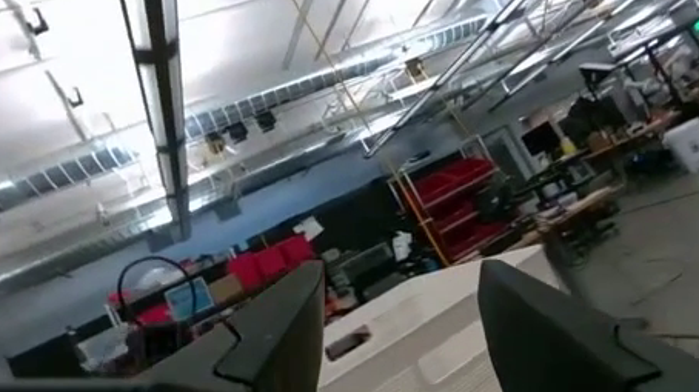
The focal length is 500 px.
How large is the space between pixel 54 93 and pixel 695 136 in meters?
5.60

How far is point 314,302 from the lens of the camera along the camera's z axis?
8.9 centimetres

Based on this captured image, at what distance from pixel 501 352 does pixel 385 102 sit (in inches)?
206.89

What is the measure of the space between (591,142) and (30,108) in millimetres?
4999

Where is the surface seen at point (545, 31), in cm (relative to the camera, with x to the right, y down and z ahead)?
(205.3, -172.5, 517.8)

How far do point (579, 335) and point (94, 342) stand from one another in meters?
3.15

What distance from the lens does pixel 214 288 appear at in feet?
7.91

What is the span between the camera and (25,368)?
437.8 cm

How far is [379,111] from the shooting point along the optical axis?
206.67 inches

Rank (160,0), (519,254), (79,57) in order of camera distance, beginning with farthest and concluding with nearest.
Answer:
(79,57)
(160,0)
(519,254)

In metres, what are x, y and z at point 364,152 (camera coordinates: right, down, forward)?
(0.154, -0.458, 5.293)

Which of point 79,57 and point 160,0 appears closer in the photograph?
point 160,0

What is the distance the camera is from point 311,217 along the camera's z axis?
5.07m

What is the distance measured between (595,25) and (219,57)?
3778mm

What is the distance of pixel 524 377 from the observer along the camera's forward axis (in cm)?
8.3

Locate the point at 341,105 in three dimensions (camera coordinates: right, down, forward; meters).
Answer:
(-0.090, -0.948, 5.204)

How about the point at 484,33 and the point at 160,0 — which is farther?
the point at 484,33

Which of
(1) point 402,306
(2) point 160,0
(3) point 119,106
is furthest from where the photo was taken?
(3) point 119,106

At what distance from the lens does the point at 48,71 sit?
10.540 ft

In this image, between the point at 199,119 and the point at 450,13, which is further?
the point at 450,13

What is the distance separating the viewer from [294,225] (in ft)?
16.57

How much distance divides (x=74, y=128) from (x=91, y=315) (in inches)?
72.80

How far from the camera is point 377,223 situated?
503.4cm
